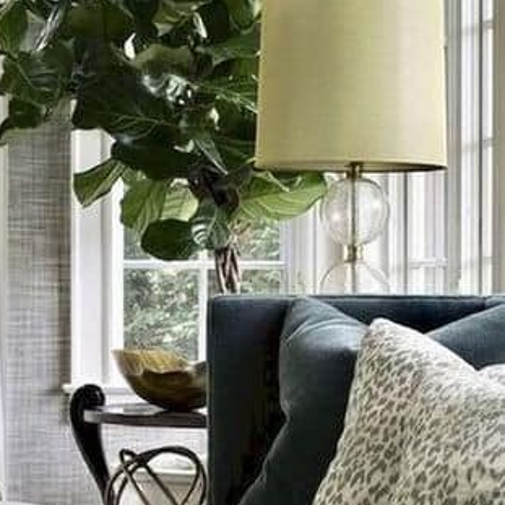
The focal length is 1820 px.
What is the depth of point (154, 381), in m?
4.238
